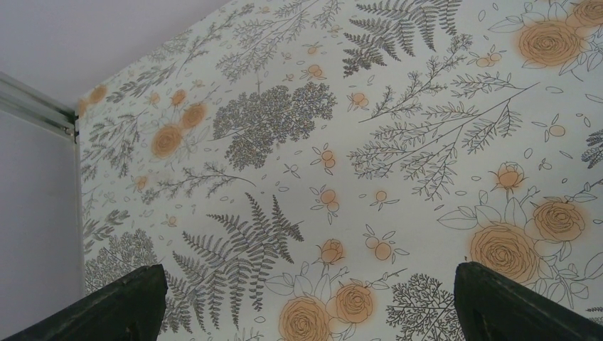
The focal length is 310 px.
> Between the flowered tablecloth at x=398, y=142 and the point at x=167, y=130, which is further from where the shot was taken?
the point at x=167, y=130
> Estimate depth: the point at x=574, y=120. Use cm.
21.6 centimeters
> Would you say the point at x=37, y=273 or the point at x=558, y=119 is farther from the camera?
the point at x=37, y=273
